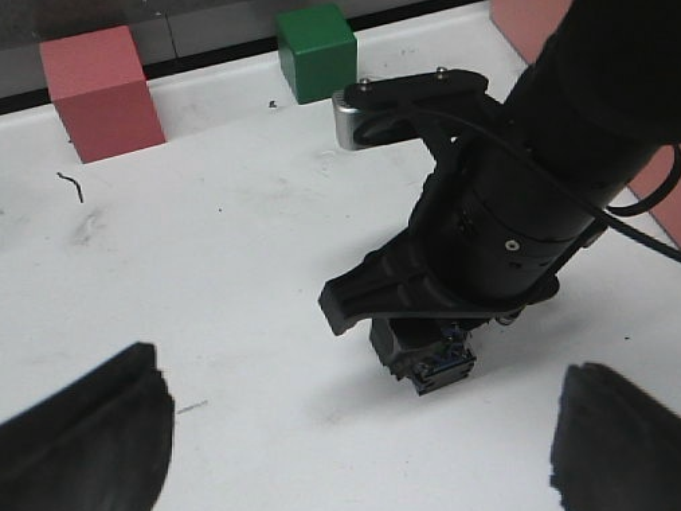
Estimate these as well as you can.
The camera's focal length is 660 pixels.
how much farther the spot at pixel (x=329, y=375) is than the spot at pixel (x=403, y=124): 9.2 centimeters
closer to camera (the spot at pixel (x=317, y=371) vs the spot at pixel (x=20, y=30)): The spot at pixel (x=317, y=371)
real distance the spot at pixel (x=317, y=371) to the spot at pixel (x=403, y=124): 16.2 centimeters
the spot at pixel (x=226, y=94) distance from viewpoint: 51.8 centimeters
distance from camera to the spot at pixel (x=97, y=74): 44.0 centimeters
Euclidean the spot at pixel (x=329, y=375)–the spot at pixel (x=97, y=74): 24.7 centimeters
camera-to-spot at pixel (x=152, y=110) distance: 46.1 centimeters
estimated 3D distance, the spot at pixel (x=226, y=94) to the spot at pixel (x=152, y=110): 7.4 centimeters
